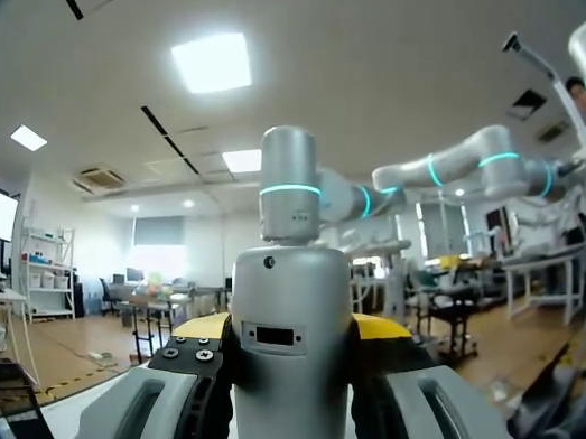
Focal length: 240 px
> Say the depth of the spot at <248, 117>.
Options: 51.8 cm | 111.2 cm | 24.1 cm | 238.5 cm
238.5 cm
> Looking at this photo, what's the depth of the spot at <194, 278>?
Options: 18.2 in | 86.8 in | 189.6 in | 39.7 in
189.6 in
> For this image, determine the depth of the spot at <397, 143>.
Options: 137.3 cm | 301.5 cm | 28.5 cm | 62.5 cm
301.5 cm
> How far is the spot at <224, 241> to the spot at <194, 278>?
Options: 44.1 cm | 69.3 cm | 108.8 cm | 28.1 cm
108.8 cm
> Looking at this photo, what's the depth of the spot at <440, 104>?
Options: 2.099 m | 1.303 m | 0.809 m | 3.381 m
2.099 m
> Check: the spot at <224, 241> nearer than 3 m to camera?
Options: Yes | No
No
